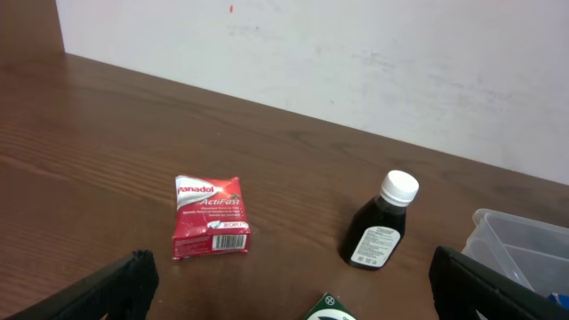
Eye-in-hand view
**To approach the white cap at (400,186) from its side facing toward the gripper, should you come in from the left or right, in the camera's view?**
left

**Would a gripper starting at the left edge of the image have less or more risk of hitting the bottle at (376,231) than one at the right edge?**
less

